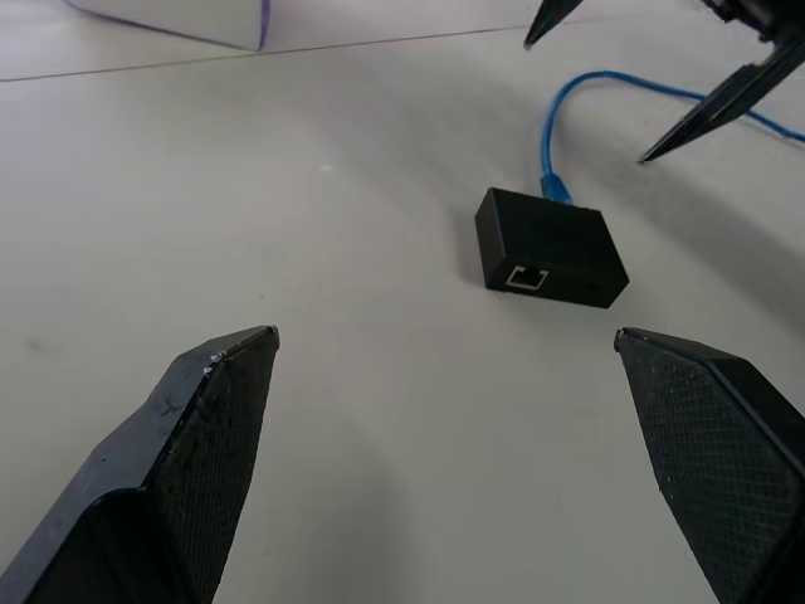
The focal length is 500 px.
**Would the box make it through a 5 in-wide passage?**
Yes.

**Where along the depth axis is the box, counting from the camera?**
About 7.6 in.

